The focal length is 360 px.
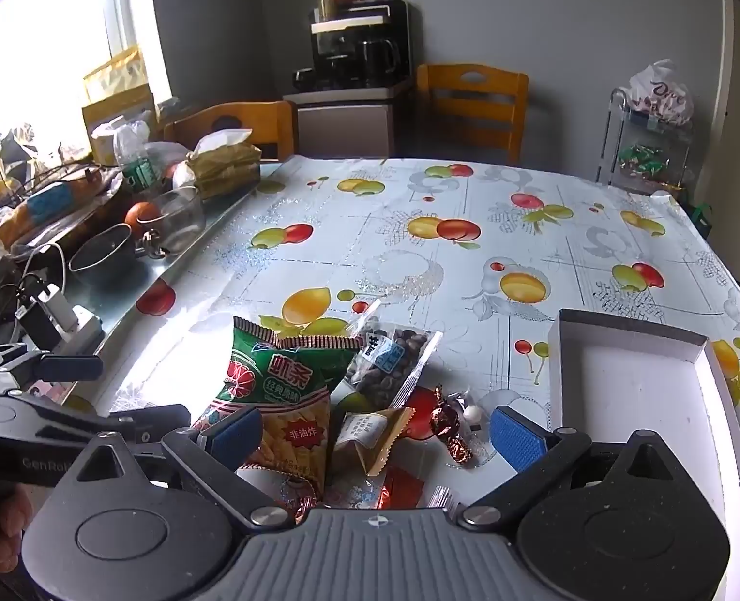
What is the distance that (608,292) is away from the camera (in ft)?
1.21

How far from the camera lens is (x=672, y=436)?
221 mm

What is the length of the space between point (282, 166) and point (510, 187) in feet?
1.47

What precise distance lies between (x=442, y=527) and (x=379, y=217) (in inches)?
19.72

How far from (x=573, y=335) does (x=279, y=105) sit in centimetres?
73.1

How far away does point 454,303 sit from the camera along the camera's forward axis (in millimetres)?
379

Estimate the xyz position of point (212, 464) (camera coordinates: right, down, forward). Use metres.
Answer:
(-0.035, 0.036, 0.069)

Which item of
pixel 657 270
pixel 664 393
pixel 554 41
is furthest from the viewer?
pixel 554 41

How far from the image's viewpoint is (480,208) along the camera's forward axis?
52.7 centimetres

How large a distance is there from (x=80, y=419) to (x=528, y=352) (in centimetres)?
34.5

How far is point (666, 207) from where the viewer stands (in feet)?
1.65

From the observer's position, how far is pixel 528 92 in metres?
1.18

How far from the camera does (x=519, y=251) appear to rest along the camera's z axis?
43.8cm

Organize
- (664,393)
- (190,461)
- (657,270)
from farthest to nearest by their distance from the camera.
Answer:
(657,270) → (664,393) → (190,461)

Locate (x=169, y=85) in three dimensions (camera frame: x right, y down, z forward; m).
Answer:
(-0.670, -0.728, 0.911)

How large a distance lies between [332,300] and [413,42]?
1327 mm

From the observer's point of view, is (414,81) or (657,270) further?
(414,81)

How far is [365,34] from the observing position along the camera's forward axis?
1.11 metres

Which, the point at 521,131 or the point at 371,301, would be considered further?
the point at 521,131

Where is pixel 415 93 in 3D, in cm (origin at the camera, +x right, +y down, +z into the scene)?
(17.7, -84.6, 128.9)

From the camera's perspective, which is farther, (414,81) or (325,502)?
(414,81)

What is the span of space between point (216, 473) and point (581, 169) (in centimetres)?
166.2

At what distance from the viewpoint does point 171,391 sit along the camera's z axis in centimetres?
31.9
